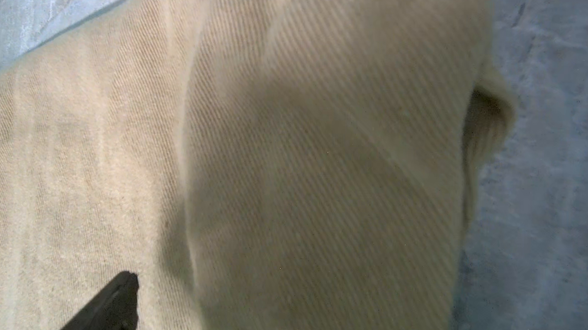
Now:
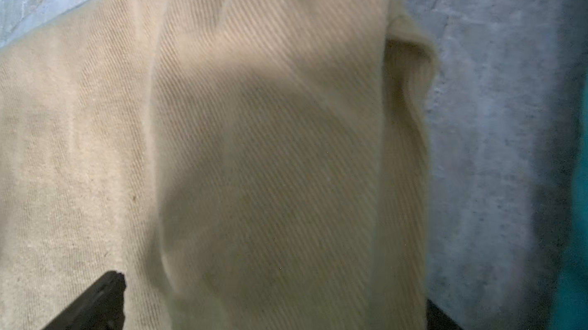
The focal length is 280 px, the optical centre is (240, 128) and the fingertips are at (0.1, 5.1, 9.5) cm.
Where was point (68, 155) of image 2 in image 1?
[98, 169]
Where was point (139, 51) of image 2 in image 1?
[171, 66]
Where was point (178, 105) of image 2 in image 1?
[213, 137]
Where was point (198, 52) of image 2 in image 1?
[237, 80]
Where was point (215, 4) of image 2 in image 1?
[258, 27]
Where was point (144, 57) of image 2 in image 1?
[176, 73]
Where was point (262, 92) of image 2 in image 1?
[313, 136]
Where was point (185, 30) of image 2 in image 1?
[223, 54]
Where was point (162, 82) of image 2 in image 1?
[196, 109]
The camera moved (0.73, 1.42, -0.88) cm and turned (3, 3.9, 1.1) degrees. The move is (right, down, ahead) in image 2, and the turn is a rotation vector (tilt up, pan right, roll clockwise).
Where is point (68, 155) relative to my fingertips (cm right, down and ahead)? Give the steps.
In image 1: (98, 169)
Lens distortion: small
With the camera's turn undone = (98, 169) rotated by (-3, -3.9, -1.1) degrees = (73, 189)
Disparity in y = 189 - 155 = 34 px
Pixels from centre = 189 - 128 = 61 px
Depth = (focal length * move down - pixels from centre * move ahead) / disparity = (280 * 1.42 - 61 * (-0.88)) / 34 = (397.6 - (-53.68)) / 34 = 451.28 / 34 = 13.3 cm
Right of the camera = (x - centre x) * depth / focal length = (68 - 240) * 13.3 / 280 = -8.2 cm
Down from the camera = (y - centre y) * depth / focal length = (155 - 128) * 13.3 / 280 = 1.3 cm
Offset = (right, down, depth) - fingertips = (-8.2, 1.3, 13.3) - (0.1, 5.1, 9.5) = (-8.3, -3.8, 3.8) cm
Would the fingertips close on that exact spot? no
